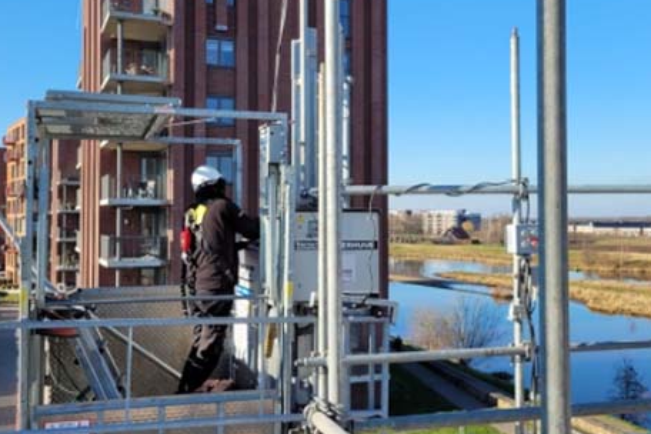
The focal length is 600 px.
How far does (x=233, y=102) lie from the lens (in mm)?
24418

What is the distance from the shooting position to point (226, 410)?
4.09m

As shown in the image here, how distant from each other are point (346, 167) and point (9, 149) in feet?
216

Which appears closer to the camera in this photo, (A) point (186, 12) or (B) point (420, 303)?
(A) point (186, 12)

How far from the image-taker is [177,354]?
20.1 feet

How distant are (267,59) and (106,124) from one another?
2011cm

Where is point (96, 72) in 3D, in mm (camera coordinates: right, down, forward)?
(-10578, -6683, 26993)

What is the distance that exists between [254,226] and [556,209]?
355cm

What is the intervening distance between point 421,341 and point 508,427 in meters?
13.5

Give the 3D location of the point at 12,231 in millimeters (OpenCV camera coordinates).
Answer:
(-2277, 109, 4289)

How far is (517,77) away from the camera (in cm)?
457

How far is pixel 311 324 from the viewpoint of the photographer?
14.9ft

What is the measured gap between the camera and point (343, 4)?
2459 cm

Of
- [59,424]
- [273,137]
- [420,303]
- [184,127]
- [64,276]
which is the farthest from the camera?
[420,303]

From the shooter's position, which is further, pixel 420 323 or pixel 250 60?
pixel 420 323

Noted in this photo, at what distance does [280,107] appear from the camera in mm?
23573

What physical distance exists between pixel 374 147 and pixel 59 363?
68.0 feet

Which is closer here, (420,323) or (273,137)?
(273,137)

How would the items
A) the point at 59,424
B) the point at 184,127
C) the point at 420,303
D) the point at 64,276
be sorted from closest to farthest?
the point at 59,424 → the point at 184,127 → the point at 64,276 → the point at 420,303

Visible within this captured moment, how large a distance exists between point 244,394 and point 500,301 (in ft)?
170

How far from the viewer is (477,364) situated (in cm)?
3748

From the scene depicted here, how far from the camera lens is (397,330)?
4400 cm

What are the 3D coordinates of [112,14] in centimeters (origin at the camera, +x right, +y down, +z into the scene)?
(-852, -806, 2323)
